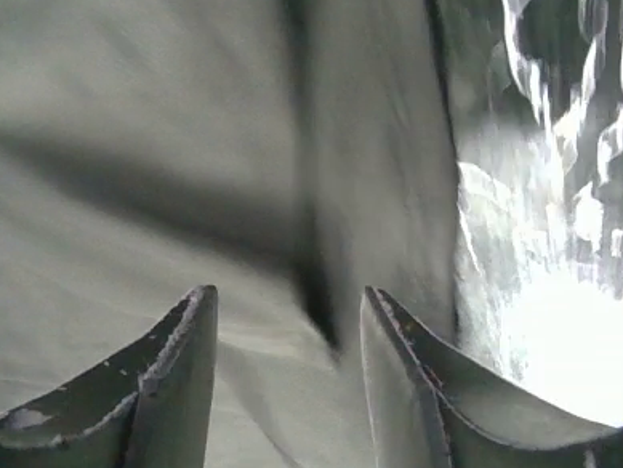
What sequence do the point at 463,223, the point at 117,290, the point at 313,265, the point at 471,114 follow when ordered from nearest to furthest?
the point at 471,114
the point at 463,223
the point at 313,265
the point at 117,290

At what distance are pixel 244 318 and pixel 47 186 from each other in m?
0.08

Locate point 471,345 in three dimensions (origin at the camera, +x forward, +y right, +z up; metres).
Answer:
(0.201, 0.051, -0.035)

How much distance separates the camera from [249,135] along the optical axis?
17.6 centimetres

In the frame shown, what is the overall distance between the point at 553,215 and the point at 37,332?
22.5 centimetres

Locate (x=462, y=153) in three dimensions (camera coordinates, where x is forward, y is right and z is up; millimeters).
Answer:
(160, 38, 21)

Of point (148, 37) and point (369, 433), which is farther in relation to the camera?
point (369, 433)

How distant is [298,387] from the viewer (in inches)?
9.61

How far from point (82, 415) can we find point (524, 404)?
2.21 inches

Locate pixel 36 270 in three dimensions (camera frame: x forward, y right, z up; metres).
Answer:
(0.250, -0.111, -0.015)

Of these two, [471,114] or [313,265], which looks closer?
[471,114]

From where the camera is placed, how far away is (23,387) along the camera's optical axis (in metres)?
0.32

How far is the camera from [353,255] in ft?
0.63

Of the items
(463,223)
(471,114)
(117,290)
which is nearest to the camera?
(471,114)

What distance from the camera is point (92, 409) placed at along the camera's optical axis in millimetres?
79

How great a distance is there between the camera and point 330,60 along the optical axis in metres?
0.15

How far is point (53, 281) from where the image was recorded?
0.25 meters

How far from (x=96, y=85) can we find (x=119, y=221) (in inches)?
2.06

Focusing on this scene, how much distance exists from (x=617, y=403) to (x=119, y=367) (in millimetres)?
164

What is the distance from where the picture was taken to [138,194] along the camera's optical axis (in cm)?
20.5

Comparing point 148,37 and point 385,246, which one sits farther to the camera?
point 385,246

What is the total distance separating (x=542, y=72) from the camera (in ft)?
0.46

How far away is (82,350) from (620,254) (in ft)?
0.72
